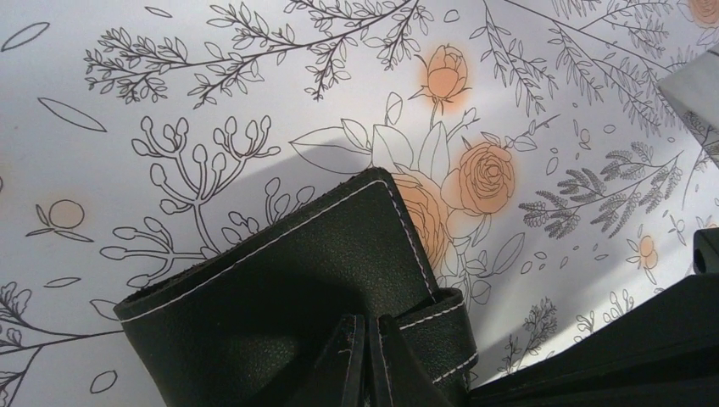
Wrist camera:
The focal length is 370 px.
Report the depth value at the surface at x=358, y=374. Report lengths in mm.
The surface at x=358, y=374 sits about 66 mm away.
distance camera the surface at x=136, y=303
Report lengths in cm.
Around 8 cm.
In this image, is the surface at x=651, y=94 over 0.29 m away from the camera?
nope
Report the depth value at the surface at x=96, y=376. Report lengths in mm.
That's 88 mm.
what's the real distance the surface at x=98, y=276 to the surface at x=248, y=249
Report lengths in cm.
It's about 4 cm.
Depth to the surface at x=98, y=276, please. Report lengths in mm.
88 mm, roughly.
